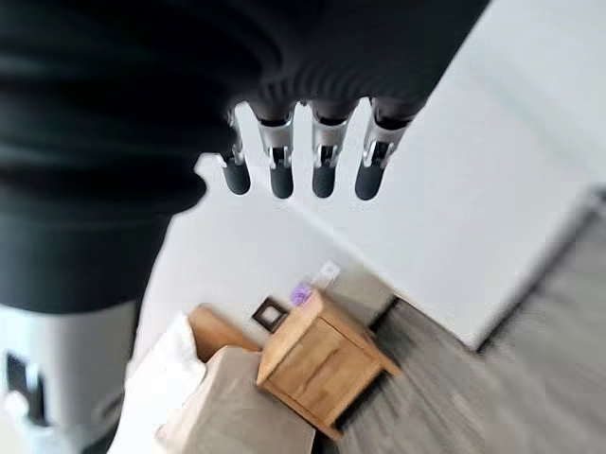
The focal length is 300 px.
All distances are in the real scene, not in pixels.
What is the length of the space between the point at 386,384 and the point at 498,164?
2.730 ft

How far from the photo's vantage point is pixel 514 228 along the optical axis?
0.887 m

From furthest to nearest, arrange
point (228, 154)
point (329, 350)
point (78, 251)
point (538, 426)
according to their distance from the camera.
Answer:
point (329, 350) → point (538, 426) → point (228, 154) → point (78, 251)

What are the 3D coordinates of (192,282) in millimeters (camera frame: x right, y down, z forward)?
(-427, 182, 1328)

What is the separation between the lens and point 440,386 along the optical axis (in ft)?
3.042

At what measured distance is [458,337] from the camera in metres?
0.923

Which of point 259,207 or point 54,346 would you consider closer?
point 54,346

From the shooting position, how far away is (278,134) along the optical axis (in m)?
0.141

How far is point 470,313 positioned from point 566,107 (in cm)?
62.3

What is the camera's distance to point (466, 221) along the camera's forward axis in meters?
0.877

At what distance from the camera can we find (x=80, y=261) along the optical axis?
6.0 cm

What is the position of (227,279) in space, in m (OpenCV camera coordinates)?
(-0.274, 0.171, 1.339)

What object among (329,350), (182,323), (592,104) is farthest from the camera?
(182,323)

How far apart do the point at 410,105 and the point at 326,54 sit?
0.153ft

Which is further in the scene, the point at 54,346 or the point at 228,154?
the point at 228,154

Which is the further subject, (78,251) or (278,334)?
(278,334)

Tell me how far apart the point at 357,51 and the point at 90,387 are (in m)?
0.100

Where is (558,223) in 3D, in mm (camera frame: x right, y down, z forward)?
(803, -53, 890)

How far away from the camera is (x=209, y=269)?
4.361 ft

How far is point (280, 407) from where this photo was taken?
110.2cm

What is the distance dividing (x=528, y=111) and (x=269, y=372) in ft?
3.770

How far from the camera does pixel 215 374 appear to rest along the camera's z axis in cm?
103.9

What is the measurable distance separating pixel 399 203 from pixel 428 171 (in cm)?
12.2
